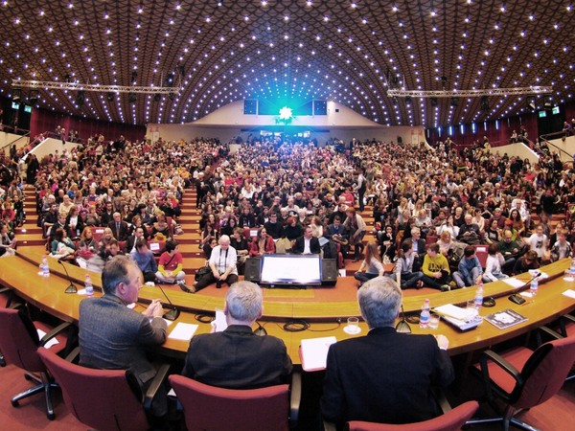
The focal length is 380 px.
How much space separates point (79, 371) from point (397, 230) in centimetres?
761

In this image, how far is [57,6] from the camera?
1235 centimetres

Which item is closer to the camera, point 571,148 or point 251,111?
point 571,148

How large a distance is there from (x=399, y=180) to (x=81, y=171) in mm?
11934

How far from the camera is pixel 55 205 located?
987 cm

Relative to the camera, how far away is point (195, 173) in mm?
14781

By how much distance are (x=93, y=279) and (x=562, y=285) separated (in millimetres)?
5223

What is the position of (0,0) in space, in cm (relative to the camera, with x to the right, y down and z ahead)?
(-849, -636, 1135)

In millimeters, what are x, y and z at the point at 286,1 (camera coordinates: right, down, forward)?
(-52, -7783, 13945)

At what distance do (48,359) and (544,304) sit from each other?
4148 millimetres

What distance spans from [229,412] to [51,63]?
63.8 ft

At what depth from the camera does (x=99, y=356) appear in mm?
2455

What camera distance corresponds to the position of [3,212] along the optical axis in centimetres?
976

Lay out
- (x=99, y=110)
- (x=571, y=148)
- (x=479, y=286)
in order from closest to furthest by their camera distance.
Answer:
1. (x=479, y=286)
2. (x=571, y=148)
3. (x=99, y=110)

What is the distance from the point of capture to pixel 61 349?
10.5 feet

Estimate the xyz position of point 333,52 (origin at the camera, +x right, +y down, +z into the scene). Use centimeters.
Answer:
(231, -812, 1908)

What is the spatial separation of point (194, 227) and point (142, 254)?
13.7 feet

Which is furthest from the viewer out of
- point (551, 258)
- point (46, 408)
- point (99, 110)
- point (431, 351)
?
point (99, 110)

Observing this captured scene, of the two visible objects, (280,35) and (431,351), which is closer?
(431,351)

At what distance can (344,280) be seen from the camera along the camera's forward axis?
6.93 meters

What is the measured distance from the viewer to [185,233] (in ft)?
33.4

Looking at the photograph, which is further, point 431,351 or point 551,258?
point 551,258

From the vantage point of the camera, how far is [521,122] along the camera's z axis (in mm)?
24281
